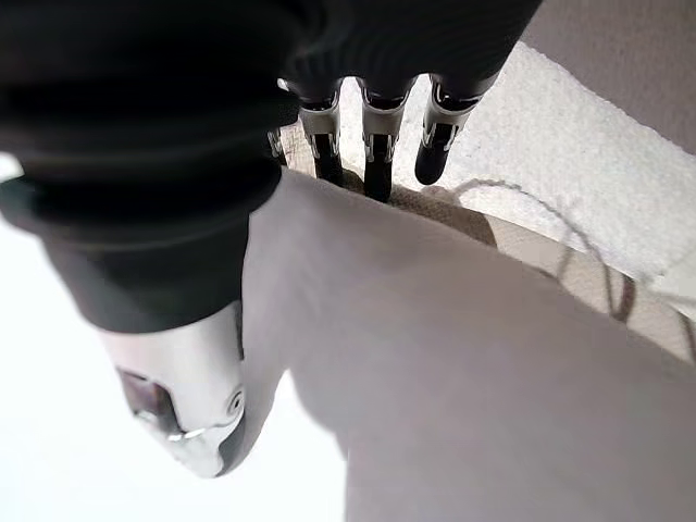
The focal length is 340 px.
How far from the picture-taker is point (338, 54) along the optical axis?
0.073m

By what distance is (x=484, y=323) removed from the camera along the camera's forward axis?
0.333 ft

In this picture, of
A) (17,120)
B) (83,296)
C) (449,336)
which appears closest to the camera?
(17,120)

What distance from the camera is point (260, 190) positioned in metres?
0.067

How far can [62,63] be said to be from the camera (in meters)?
0.046

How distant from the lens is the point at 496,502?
0.084 metres

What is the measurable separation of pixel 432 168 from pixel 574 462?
13.6 cm

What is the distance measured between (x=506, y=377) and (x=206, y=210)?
0.284ft

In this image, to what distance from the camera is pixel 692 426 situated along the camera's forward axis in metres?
0.080

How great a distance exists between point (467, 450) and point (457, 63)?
0.313 feet

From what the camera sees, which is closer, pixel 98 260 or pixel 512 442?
pixel 98 260

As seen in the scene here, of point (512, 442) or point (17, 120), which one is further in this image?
point (512, 442)

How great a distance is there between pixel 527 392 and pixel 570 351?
0.018m

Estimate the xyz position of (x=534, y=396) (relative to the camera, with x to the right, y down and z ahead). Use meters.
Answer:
(0.053, 0.031, 0.091)

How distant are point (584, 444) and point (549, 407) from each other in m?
0.010

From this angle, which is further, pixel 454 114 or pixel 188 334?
pixel 454 114

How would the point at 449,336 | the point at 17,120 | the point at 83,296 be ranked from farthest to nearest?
the point at 449,336, the point at 83,296, the point at 17,120

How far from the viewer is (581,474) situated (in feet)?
0.264

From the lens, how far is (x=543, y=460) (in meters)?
0.083

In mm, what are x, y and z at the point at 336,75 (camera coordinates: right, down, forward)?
(1, -47, 79)

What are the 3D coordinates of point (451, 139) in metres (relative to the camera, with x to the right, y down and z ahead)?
(0.056, -0.064, 0.159)

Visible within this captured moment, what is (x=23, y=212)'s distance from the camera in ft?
0.188

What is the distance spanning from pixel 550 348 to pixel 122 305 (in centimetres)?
10.8
